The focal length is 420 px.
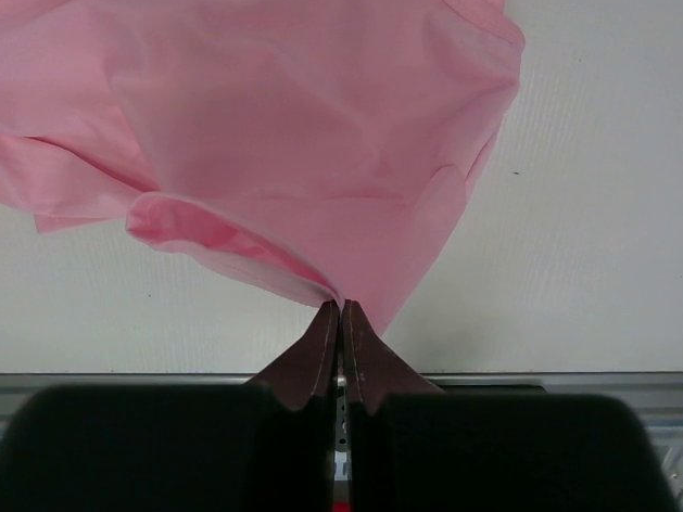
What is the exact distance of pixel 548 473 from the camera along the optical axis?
0.094ft

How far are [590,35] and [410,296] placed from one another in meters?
0.220

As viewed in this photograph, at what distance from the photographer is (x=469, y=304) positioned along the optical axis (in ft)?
1.159

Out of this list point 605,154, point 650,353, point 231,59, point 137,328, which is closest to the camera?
point 231,59

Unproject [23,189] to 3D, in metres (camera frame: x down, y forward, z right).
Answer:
(-0.044, 0.280, -0.211)

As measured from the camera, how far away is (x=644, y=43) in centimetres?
28.2

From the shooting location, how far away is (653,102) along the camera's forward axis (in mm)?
297

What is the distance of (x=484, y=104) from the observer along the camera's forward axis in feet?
0.913

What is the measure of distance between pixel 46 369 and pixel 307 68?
0.321 metres

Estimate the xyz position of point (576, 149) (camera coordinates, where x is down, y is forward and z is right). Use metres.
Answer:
(-0.078, 0.307, 0.171)

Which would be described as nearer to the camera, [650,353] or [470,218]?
[470,218]

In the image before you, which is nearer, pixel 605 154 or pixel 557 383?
pixel 605 154

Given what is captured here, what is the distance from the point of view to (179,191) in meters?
0.285

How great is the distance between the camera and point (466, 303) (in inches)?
13.88

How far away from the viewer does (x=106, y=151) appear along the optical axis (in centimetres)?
28.2

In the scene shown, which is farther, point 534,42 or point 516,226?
point 516,226

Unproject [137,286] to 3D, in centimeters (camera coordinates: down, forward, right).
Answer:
(2.4, 32.6, -15.8)

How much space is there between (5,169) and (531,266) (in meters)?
0.384

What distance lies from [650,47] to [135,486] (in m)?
0.372

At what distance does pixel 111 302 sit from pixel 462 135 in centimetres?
29.0

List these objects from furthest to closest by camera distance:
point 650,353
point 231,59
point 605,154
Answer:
1. point 650,353
2. point 605,154
3. point 231,59

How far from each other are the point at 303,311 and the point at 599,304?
0.837 feet

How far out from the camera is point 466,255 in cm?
33.5
